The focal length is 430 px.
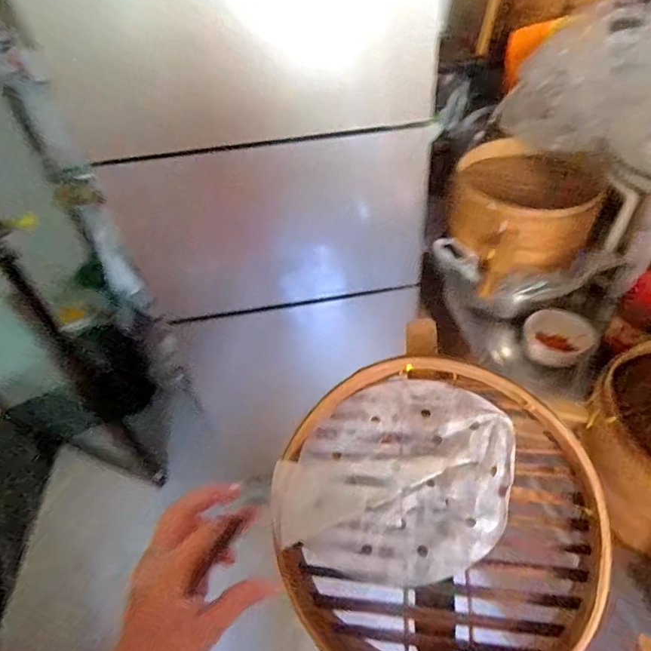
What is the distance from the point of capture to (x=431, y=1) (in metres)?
0.65

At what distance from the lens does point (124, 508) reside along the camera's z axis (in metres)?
0.96

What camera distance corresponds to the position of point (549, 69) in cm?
70.5

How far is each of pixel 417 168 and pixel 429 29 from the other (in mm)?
229

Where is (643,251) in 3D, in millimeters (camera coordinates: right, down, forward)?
(505, -117, 659)

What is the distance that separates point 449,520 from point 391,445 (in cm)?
7.4

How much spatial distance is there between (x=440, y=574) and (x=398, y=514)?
0.173 feet

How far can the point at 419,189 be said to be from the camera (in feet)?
2.84

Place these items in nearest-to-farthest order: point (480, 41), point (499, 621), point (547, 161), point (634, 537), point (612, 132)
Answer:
point (499, 621) < point (634, 537) < point (612, 132) < point (547, 161) < point (480, 41)

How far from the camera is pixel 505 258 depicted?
0.69 meters

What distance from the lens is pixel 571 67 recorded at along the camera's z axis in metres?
0.68

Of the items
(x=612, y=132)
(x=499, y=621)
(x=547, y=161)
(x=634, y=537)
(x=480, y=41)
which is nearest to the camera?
(x=499, y=621)

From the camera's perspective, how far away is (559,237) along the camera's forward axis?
67.6 cm

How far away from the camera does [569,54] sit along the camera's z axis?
681 mm

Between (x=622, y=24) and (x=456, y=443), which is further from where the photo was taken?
(x=622, y=24)

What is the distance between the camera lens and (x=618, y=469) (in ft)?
1.58

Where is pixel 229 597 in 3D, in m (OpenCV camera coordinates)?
(-0.066, 0.189, 0.303)

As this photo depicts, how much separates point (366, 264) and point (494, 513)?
0.70 m

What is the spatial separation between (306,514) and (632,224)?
2.347 feet

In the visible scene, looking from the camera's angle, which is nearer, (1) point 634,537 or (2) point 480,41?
(1) point 634,537

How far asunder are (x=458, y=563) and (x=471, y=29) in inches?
45.74

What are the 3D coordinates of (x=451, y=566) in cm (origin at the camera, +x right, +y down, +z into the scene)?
(9.9, 18.9, 33.3)

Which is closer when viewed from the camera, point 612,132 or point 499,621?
point 499,621
